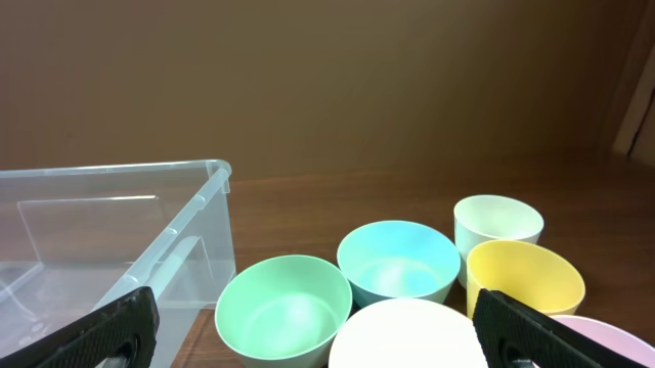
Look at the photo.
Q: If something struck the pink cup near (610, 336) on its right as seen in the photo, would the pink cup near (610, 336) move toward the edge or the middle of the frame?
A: The middle
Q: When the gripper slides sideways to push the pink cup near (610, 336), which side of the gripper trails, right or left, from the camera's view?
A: Left
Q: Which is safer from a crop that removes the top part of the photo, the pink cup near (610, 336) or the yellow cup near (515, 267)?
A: The pink cup
